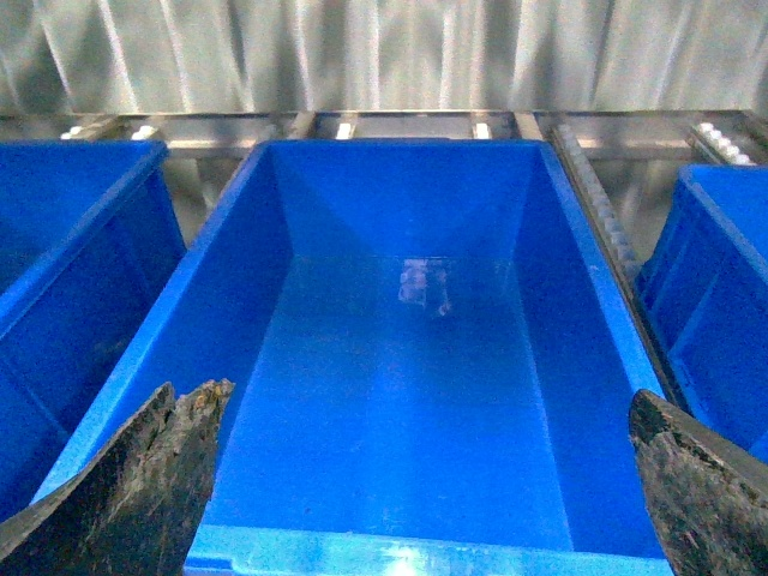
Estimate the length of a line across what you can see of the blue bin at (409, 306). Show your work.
Physical size ≈ 35.3 cm
Edges: (124, 357), (646, 358)
Size in the image = √((646 - 124)² + (358 - 357)²) = 522 px
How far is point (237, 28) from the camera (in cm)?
105.9
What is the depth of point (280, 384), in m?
0.516
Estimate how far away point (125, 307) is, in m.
0.551
